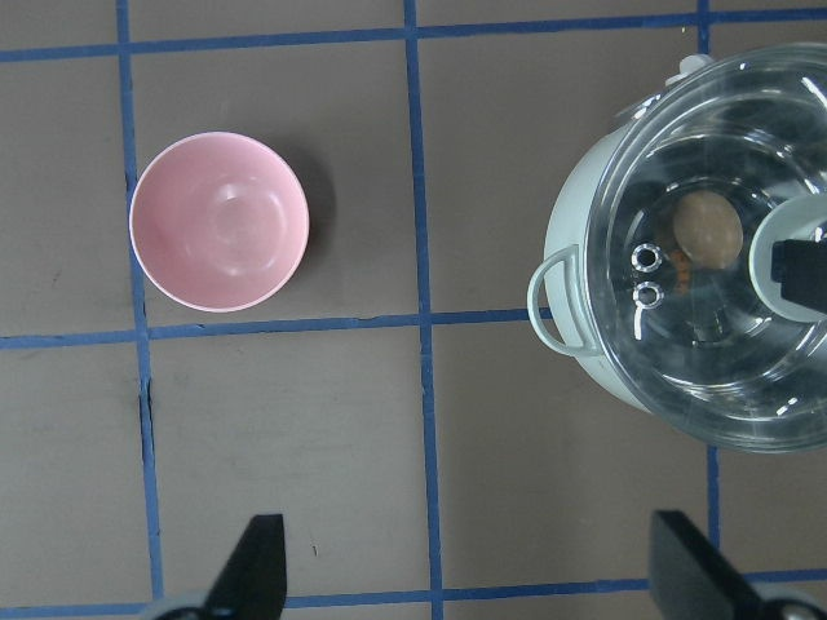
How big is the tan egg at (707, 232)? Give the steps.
Actual size ≈ 5.5 cm
Edges: (707, 191), (707, 268)
Size in the image = 268 − 191 = 77 px
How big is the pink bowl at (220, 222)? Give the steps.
Actual size ≈ 13.4 cm
Edges: (178, 141), (259, 302)
Size in the image = √((259 − 178)² + (302 − 141)²) = 180 px
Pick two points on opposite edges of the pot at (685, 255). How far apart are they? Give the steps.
Actual size ≈ 22.2 cm
Edges: (677, 76), (677, 426)
Size in the image = 426 − 76 = 350 px
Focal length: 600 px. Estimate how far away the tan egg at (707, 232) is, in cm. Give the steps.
Depth = focal length × actual size / size in the image = 600 × 5.5 / 77 = 42.9 cm
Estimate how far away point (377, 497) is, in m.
0.511
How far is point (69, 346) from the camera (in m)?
0.508
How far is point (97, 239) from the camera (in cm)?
50.4
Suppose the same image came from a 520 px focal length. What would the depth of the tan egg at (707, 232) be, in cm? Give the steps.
Depth = focal length × actual size / size in the image = 520 × 5.5 / 77 = 37.1 cm
